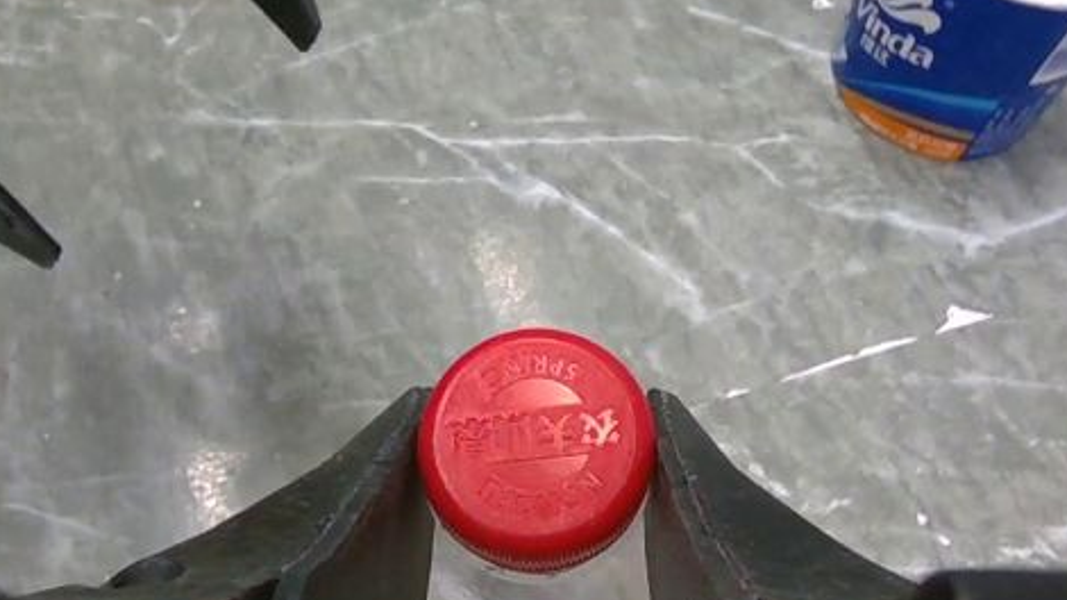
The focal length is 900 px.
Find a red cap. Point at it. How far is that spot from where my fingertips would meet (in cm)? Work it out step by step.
Where the fingertips would meet: pixel (538, 413), depth ≈ 14.9 cm
Red cap: pixel (536, 432), depth ≈ 12.5 cm
Forward = object depth - fingertip depth = 12.5 - 14.9 = -2.4 cm
Right of the fingertips ≈ 0.1 cm
Down from the fingertips ≈ 0.0 cm
Total distance = sqrt(forward^2 + right^2 + down^2) = sqrt((-2.4)^2 + 0.1^2 + 0.0^2) = 2.4 cm
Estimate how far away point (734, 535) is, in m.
0.086
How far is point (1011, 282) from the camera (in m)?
0.387
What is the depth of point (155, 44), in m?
0.421
